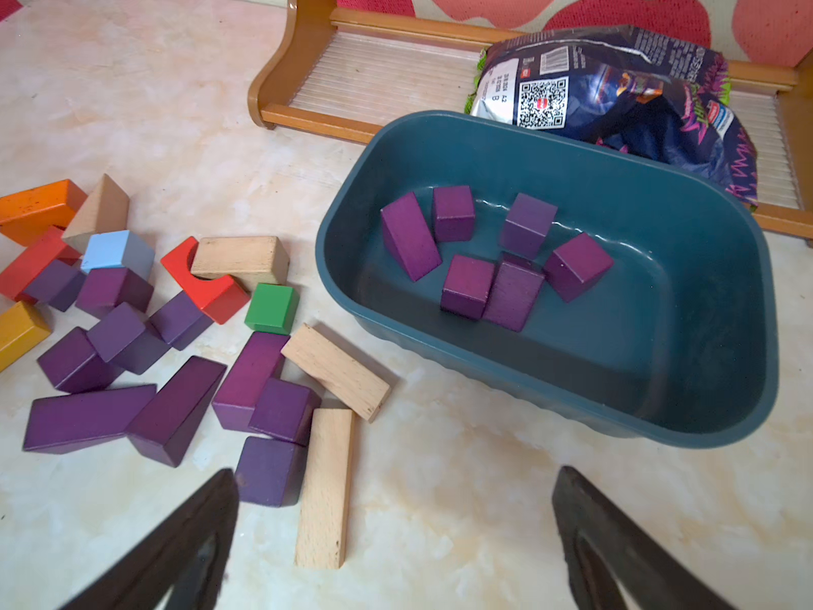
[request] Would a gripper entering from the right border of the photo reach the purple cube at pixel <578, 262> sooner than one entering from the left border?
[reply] yes
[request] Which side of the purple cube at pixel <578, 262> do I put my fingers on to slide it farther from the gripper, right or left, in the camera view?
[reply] left
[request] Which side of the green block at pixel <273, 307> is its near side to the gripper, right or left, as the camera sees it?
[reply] right
